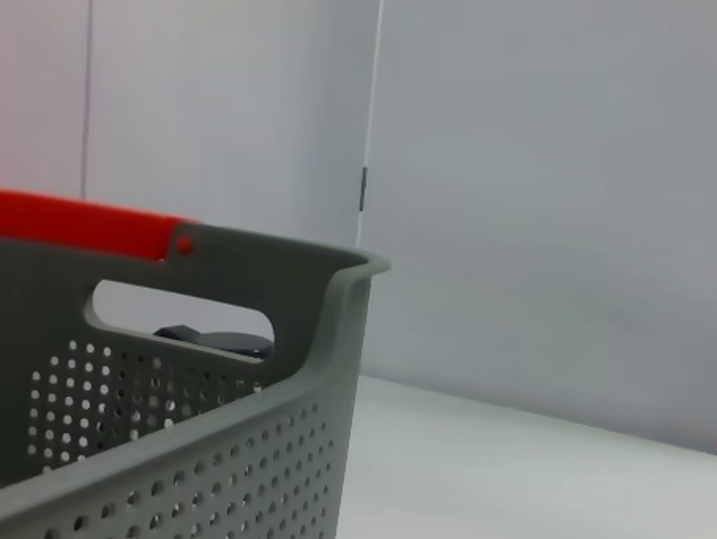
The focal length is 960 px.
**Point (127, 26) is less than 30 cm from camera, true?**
no

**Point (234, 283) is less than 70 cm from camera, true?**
yes

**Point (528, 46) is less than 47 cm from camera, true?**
no

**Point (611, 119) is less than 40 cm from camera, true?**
no

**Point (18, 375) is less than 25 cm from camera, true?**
no

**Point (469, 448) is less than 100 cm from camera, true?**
yes

